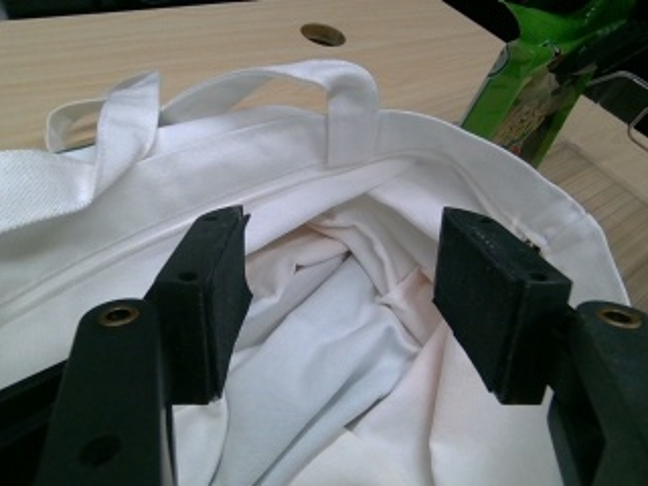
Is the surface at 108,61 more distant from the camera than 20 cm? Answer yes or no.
Yes
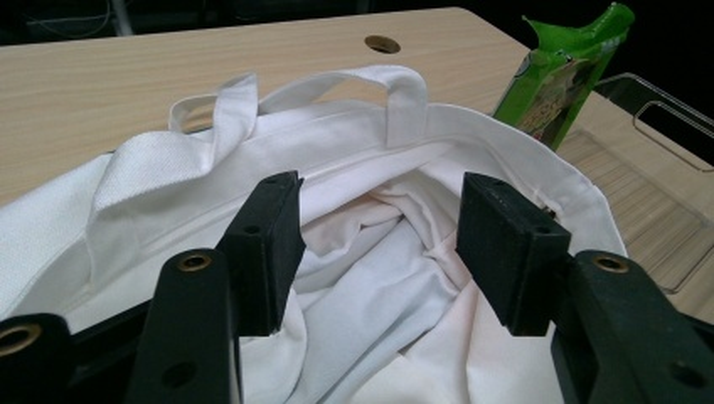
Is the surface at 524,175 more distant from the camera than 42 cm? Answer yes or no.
No
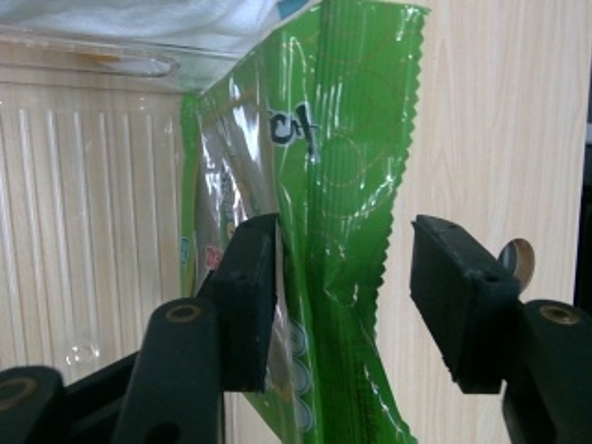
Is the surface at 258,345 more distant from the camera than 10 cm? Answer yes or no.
No
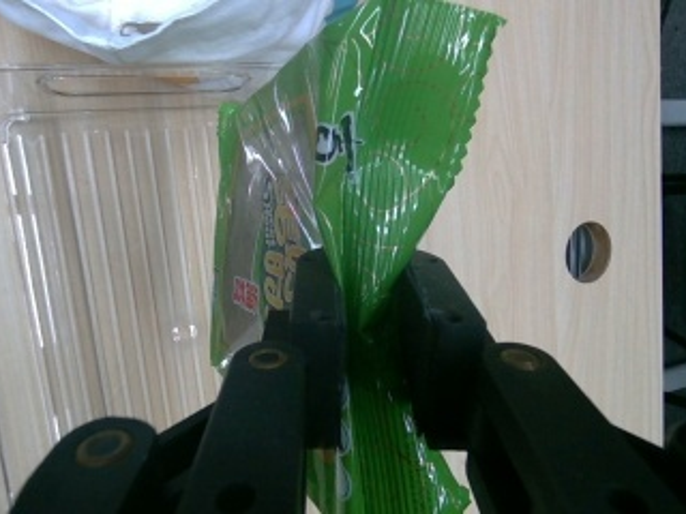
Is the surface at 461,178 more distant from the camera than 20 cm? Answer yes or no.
Yes
